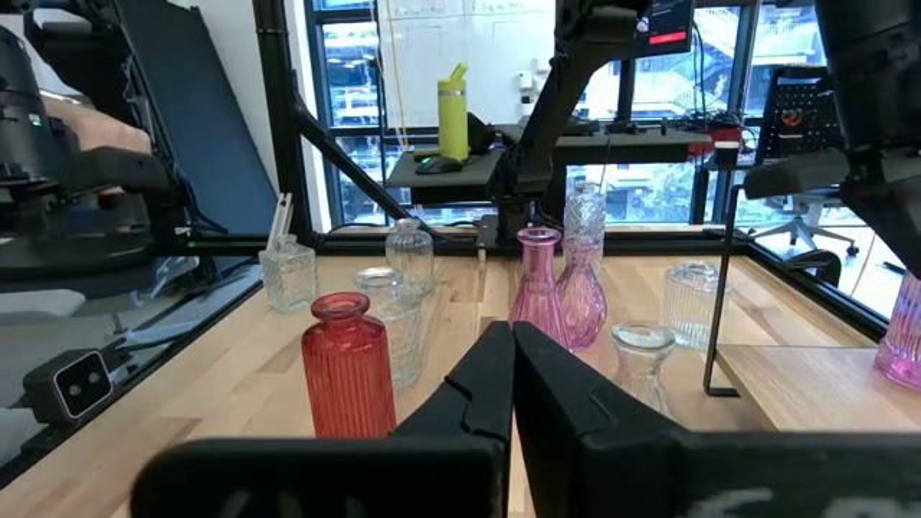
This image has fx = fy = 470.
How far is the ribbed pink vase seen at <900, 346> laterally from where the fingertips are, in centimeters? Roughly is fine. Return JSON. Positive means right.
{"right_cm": 30}

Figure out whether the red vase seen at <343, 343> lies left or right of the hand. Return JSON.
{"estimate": "left"}

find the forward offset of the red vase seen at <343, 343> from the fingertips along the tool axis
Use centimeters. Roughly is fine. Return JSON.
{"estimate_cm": 14}

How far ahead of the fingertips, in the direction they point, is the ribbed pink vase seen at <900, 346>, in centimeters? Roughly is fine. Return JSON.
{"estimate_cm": 20}

